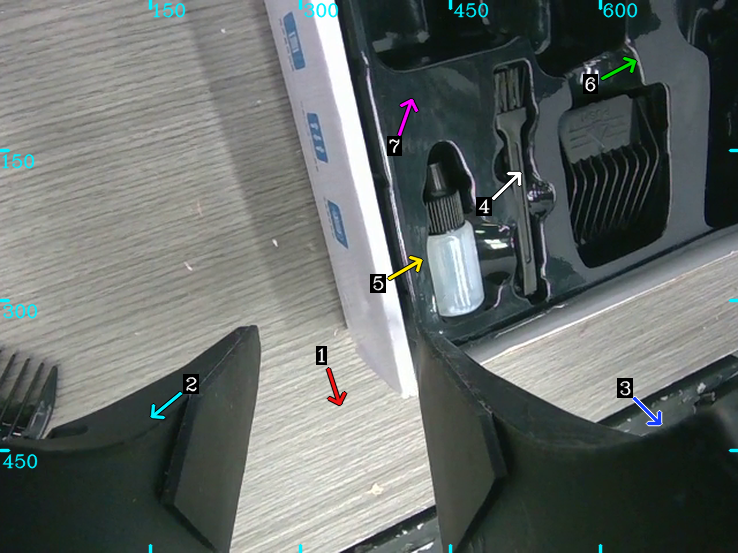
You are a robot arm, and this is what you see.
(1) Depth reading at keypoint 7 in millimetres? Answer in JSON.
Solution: {"answer_mm": 149}
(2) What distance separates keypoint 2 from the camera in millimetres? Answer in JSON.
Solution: {"answer_mm": 78}
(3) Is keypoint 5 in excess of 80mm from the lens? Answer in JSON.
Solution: {"answer": true}
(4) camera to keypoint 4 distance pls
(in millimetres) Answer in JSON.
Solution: {"answer_mm": 172}
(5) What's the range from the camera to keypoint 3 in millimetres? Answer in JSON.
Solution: {"answer_mm": 335}
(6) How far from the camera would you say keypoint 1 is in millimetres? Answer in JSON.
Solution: {"answer_mm": 234}
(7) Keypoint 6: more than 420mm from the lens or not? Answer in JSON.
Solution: {"answer": false}
